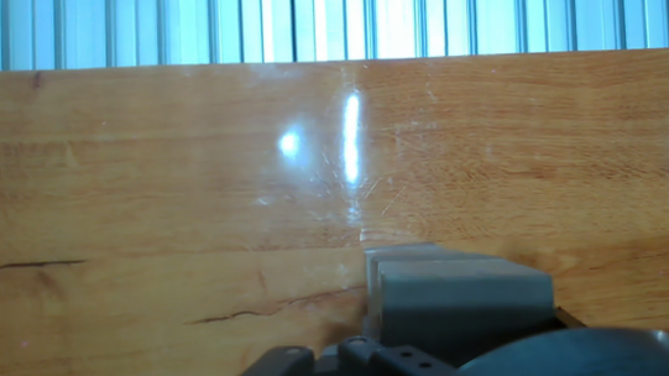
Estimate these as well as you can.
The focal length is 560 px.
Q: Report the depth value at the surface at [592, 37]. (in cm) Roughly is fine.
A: 49 centimeters
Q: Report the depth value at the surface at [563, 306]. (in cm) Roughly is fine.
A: 48 centimeters
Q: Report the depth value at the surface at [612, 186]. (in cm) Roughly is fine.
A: 49 centimeters
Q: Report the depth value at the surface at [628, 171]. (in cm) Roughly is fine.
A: 49 centimeters
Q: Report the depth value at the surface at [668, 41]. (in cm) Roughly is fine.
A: 49 centimeters
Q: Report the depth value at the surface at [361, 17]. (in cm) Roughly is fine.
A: 50 centimeters
